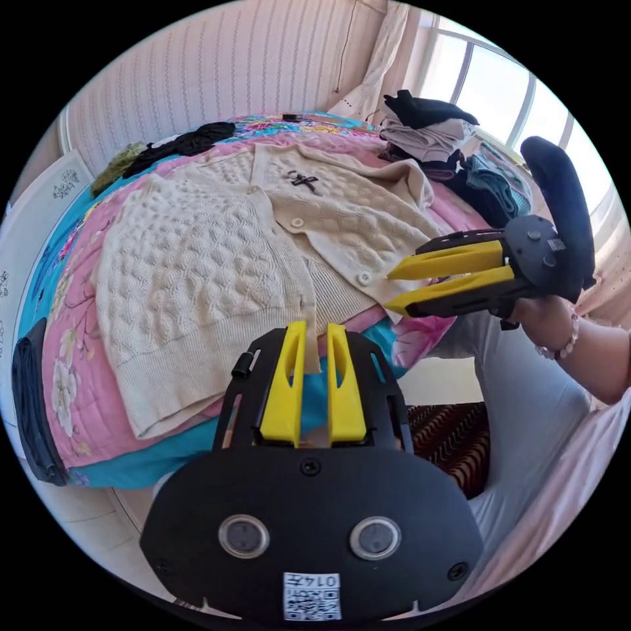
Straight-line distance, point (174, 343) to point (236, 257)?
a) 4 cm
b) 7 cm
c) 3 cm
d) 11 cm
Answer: d
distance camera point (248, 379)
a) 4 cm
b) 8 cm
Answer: b
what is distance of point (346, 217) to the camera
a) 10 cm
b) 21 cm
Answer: b
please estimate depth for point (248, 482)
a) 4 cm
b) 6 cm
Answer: a
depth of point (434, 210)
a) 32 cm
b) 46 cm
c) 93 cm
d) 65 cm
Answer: a
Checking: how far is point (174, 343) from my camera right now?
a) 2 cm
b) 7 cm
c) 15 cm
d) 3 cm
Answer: c
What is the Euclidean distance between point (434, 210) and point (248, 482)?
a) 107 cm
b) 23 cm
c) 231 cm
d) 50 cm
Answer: d
